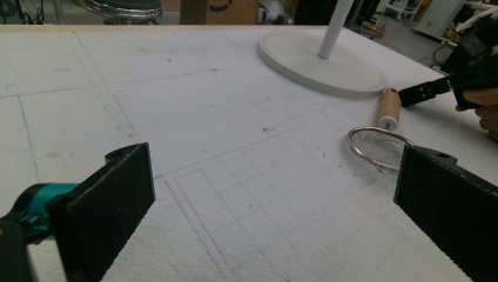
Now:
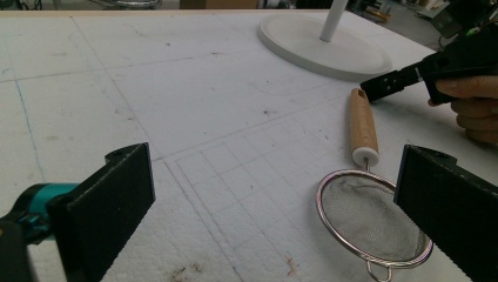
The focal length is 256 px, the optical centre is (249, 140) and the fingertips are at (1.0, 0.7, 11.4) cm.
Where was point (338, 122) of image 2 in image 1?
[336, 140]
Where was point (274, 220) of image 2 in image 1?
[272, 240]
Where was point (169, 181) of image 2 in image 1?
[169, 200]
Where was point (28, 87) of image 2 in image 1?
[31, 103]
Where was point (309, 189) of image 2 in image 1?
[307, 209]
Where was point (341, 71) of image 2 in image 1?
[338, 88]
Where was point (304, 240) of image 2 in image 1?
[302, 261]
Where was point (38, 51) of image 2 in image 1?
[41, 66]
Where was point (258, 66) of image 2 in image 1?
[258, 83]
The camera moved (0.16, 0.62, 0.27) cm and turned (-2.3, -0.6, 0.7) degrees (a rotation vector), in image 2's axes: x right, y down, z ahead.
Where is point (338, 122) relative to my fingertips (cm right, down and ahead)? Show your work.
Same point in image 1: (336, 140)
Lens distortion: small
With the camera's turn undone = (336, 140) rotated by (2.3, 0.6, -0.7) degrees = (339, 129)
Shift in y = 129 - 122 = 7 px, too small to triangulate
Estimated depth ≈ 25.2 cm
Right of the camera = (x - centre x) × depth / focal length = (338 - 249) × 25.2 / 256 = 8.8 cm
Down from the camera = (y - centre y) × depth / focal length = (122 - 140) × 25.2 / 256 = -1.8 cm
Offset = (right, down, depth) - fingertips = (8.8, -1.8, 25.2) - (1.0, 0.7, 11.4) = (7.8, -2.5, 13.8) cm
Between the fingers? no
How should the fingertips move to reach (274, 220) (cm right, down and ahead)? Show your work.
Same point in image 1: (272, 240)
Lens distortion: small
With the camera's turn undone = (272, 240) rotated by (2.3, 0.6, -0.7) degrees = (275, 228)
Shift in y = 228 - 220 = 8 px, too small to triangulate
Estimated depth ≈ 15.8 cm
Right of the camera = (x - centre x) × depth / focal length = (274 - 249) × 15.8 / 256 = 1.5 cm
Down from the camera = (y - centre y) × depth / focal length = (220 - 140) × 15.8 / 256 = 4.9 cm
Offset = (right, down, depth) - fingertips = (1.5, 4.9, 15.8) - (1.0, 0.7, 11.4) = (0.5, 4.2, 4.4) cm
Between the fingers? no
